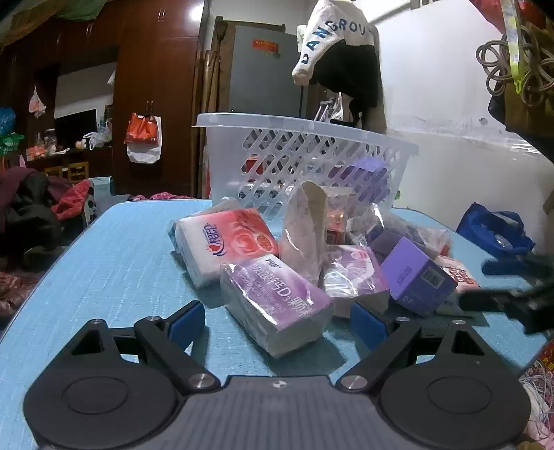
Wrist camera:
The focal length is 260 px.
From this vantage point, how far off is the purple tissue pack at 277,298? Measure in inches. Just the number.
5.2
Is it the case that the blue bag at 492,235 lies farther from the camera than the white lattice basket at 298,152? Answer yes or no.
Yes.
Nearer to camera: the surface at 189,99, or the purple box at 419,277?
purple box at 419,277
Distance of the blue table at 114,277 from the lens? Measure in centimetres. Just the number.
18.3
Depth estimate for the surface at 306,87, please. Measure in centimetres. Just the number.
229.2
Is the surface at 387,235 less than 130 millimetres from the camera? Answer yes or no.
No.
